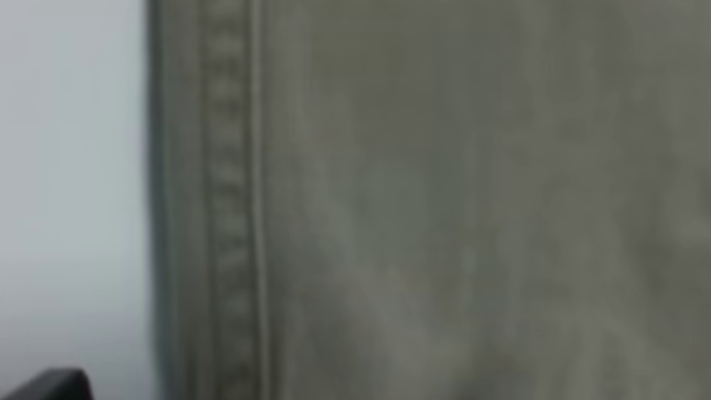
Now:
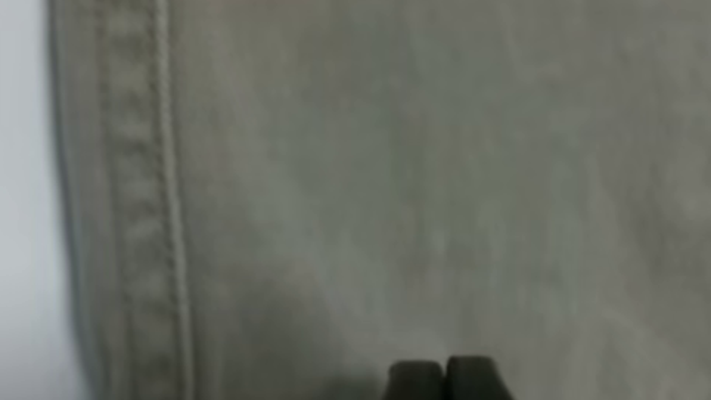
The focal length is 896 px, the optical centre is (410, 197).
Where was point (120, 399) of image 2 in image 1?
[202, 398]
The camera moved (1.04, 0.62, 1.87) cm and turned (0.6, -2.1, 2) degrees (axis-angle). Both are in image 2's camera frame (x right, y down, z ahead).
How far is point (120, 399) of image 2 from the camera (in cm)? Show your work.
Match in image 1: (202, 398)
Lens distortion: small
Without the rotation = (202, 398) rotated by (-0.6, 2.1, -2) degrees = (243, 413)
Shift in x = 243 − 120 = 123 px
Pixels from centre = 243 − 410 = -167 px
Depth = (focal length × move right − pixels from centre × move ahead) ÷ shift = (896 × 1.04 − (-167) × 1.87) ÷ 123 = (931.84 − (-312.29)) ÷ 123 = 1244.13 ÷ 123 = 10.1 cm
